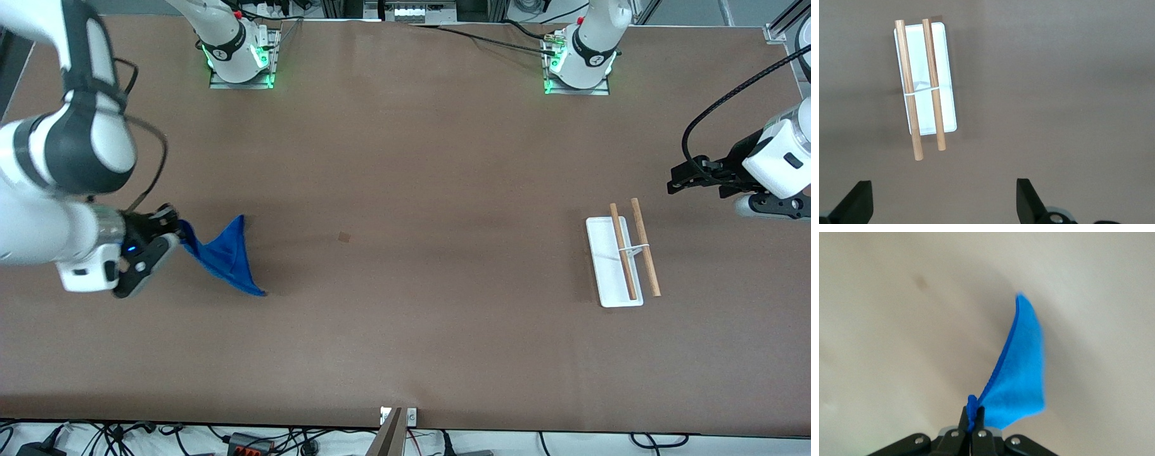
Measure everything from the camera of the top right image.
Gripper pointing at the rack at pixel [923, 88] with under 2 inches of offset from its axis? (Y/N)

N

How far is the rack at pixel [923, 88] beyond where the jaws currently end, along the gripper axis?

353 millimeters

